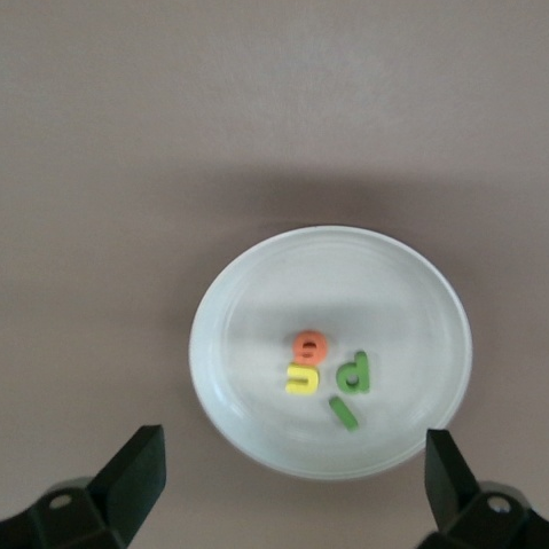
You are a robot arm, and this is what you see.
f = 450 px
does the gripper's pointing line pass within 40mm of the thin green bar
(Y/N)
N

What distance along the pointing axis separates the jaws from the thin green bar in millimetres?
174mm

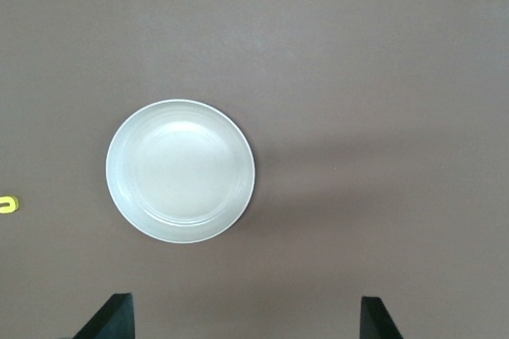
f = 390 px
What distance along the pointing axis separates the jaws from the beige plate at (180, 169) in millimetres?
378mm

